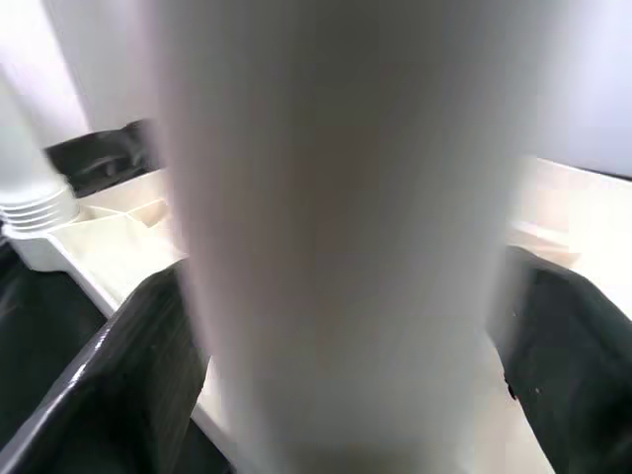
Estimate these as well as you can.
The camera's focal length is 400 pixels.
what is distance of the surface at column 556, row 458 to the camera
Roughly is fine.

It's about 7 cm away.

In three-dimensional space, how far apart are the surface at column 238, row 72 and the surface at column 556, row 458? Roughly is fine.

Approximately 8 cm.

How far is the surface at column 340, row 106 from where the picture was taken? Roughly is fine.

5 cm, roughly.

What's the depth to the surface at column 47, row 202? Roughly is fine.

The camera is 28 cm from the surface at column 47, row 202.

